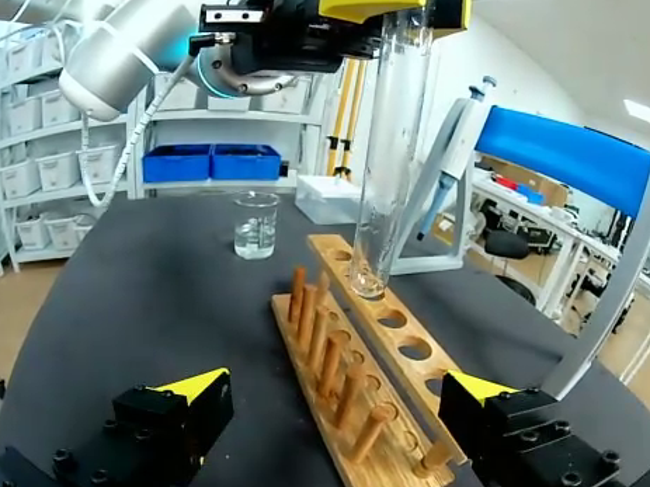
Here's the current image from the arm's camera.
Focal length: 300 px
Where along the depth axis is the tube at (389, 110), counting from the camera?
Its depth is about 10.5 centimeters.

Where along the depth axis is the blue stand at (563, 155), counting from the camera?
Its depth is about 21.3 centimeters.

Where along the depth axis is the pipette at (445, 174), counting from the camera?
Its depth is about 32.0 centimeters.

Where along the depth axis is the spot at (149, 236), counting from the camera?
Its depth is about 43.7 centimeters.

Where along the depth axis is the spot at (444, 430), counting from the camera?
Its depth is about 11.1 centimeters.

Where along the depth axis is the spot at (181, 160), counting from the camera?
Its depth is about 150.5 centimeters.

